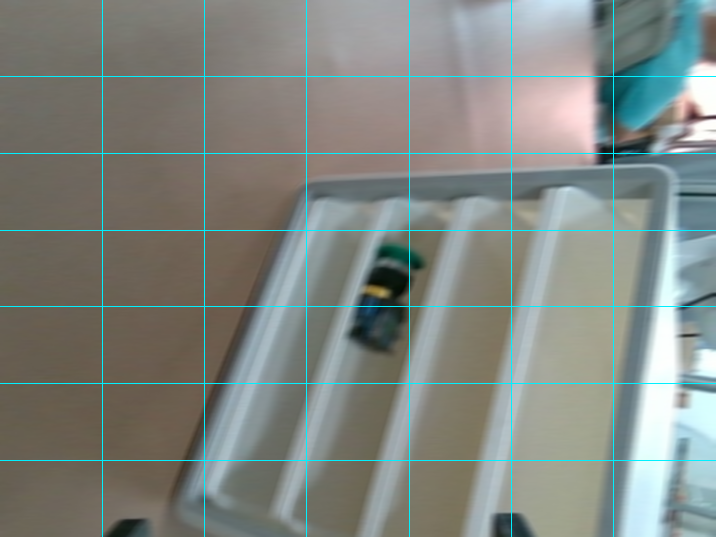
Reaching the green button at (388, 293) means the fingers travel 30 mm to the right, 52 mm up and 263 mm forward.
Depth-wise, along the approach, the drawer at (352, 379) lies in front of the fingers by 258 mm.
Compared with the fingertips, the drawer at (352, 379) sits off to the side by 4 mm to the right.
